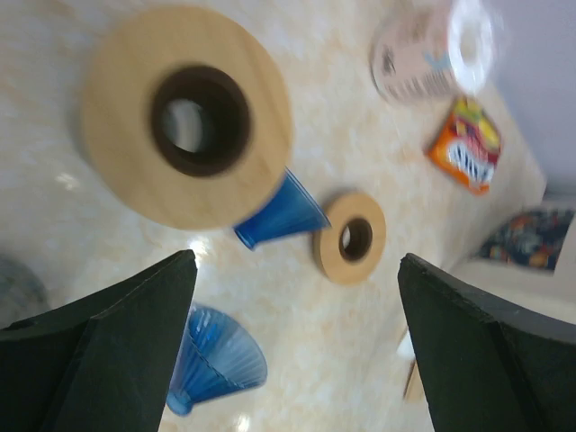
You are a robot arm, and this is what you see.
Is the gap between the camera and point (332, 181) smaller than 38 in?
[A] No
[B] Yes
B
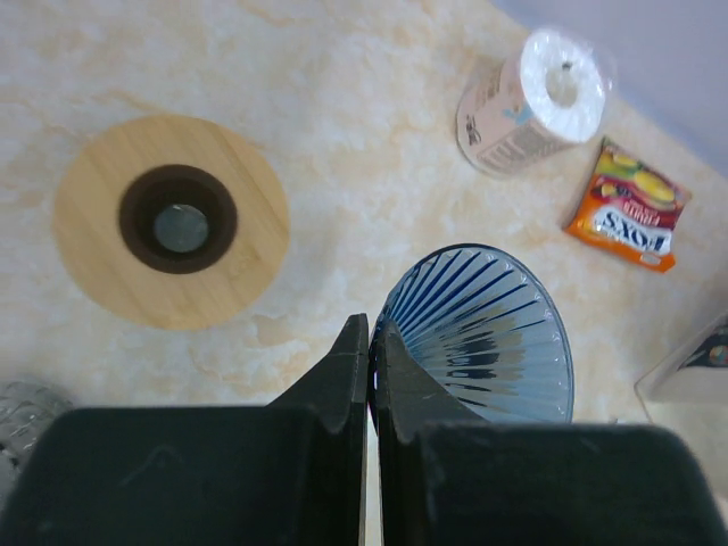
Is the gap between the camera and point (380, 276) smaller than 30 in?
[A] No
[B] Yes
B
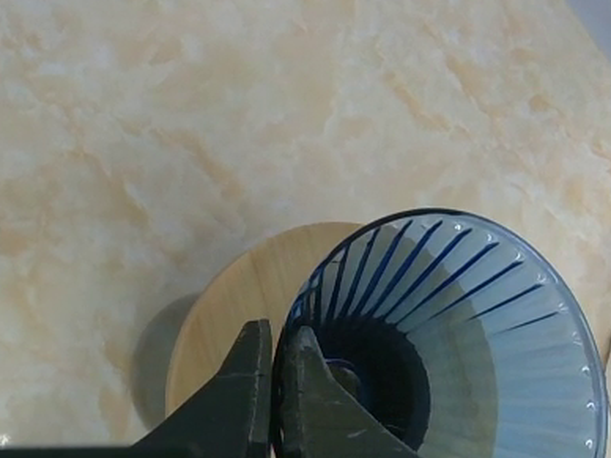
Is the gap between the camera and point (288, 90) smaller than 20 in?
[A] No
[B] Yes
B
